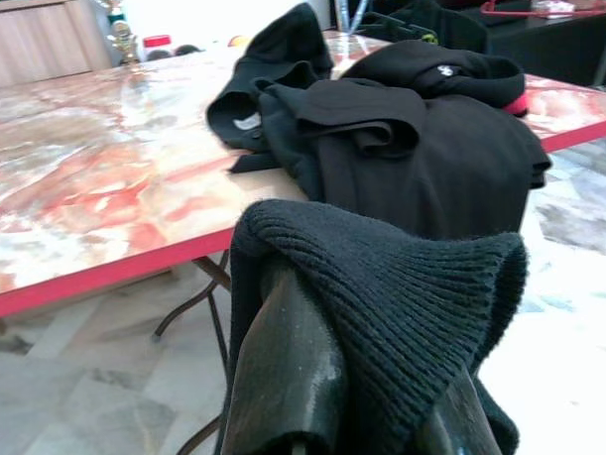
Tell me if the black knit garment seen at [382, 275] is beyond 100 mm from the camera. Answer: No.
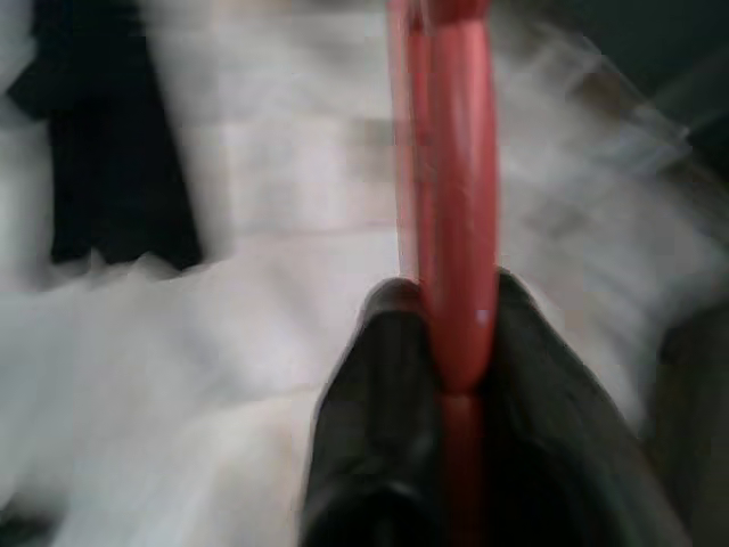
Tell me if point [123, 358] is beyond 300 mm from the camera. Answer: Yes.
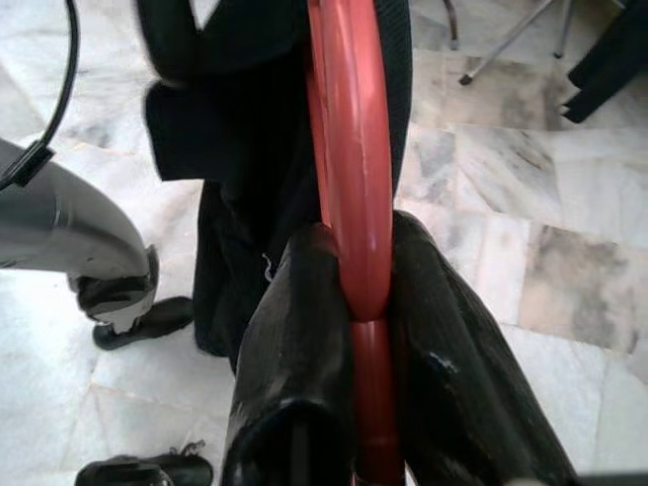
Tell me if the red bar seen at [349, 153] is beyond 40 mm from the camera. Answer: Yes.
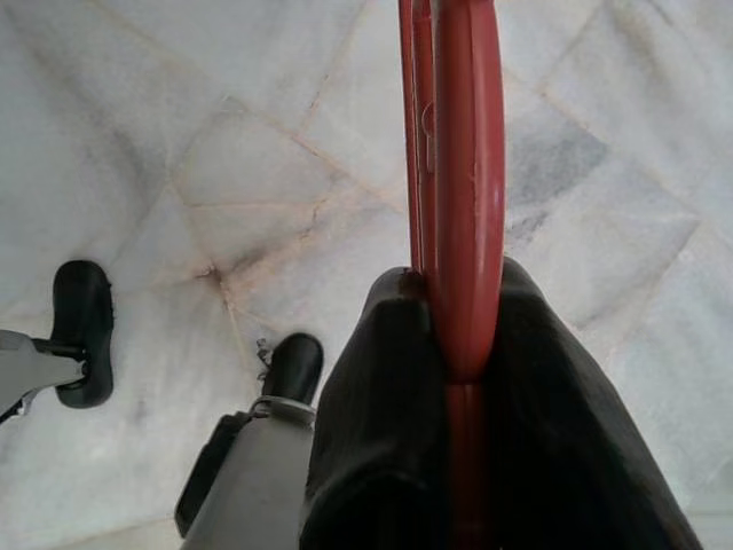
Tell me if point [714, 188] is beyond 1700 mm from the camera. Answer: No.
